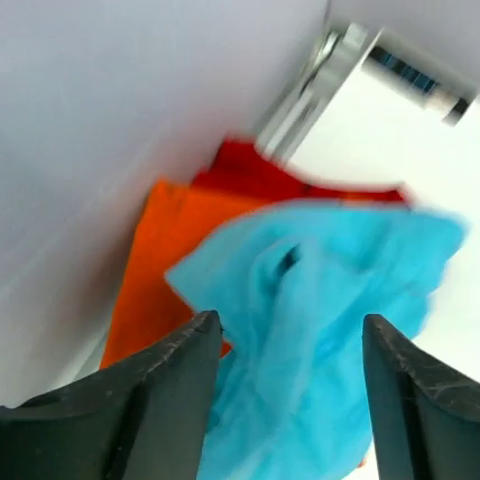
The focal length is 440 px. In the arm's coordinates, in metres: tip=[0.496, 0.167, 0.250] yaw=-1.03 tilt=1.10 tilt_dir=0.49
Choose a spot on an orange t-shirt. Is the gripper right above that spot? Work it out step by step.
Orange t-shirt: pixel (151, 258)
Where the gripper would land: (272, 350)
Offset right in the picture ≈ -0.084 m
Offset up in the picture ≈ 0.056 m
Picture right, in the arm's axes = (cos(yaw), sin(yaw)) = (cos(-1.03), sin(-1.03)) = (0.515, -0.857)
Picture up, in the arm's axes = (-sin(yaw), cos(yaw)) = (0.857, 0.515)
Move = offset right · picture right + offset up · picture up = -0.084 · (0.515, -0.857) + 0.056 · (0.857, 0.515) = (0.005, 0.101) m
Goal = tip + move = (0.496, 0.167) + (0.005, 0.101) = (0.501, 0.268) m
Distance to move = √(0.005² + 0.101²) = 0.101 m
Lined up (within 0.02 m)? 0.101 ≥ 0.02, so no
